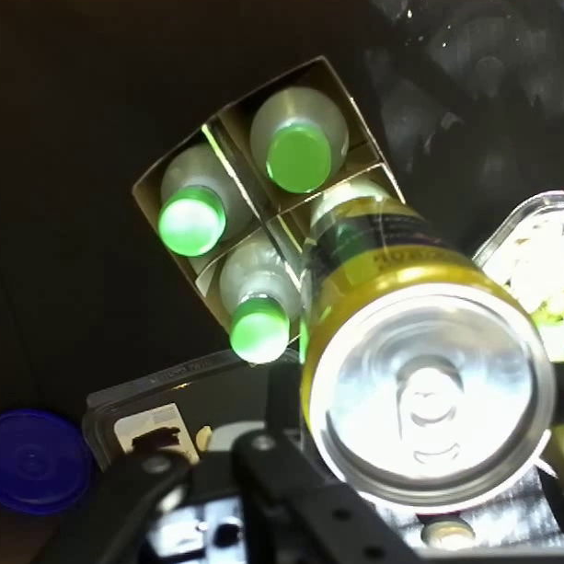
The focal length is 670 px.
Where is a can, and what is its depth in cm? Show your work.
Pixel: (428, 388)
Edges: (304, 355), (545, 355)
Size in the image = 545 − 304 = 241 px
True size ≈ 5.4 cm
Depth = focal length × true size ÷ size in the image = 670 × 5.4 ÷ 241 = 15.0 cm
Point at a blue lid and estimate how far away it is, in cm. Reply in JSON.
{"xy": [31, 457], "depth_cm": 51.0}
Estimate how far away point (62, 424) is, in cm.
49.8
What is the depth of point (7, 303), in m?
0.471
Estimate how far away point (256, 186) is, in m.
0.295
